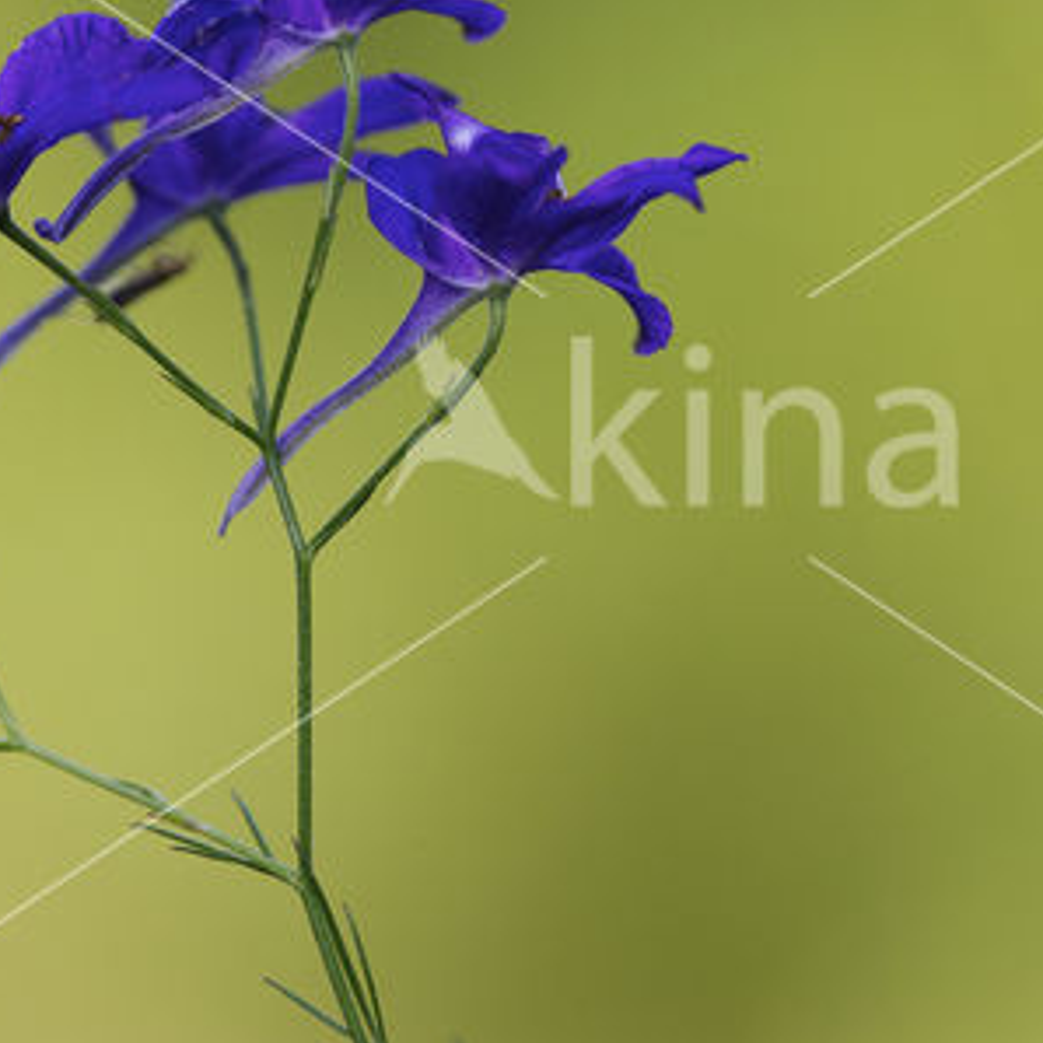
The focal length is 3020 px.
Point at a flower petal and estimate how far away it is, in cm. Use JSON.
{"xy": [218, 71], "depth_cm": 18.9}
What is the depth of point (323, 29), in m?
0.190
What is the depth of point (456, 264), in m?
0.198
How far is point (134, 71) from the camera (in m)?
0.186
